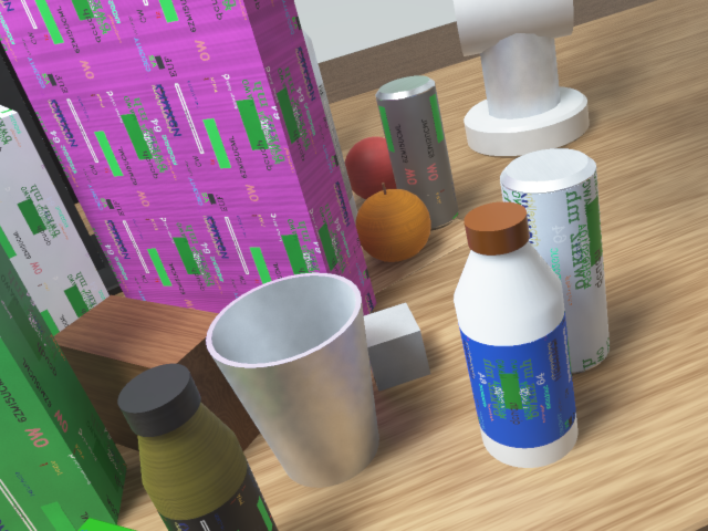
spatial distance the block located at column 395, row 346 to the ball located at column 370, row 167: 0.282 m
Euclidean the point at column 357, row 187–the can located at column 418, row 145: 0.120 m
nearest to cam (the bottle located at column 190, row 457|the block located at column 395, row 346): the bottle
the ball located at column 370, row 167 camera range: 0.678 m
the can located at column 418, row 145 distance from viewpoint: 0.588 m
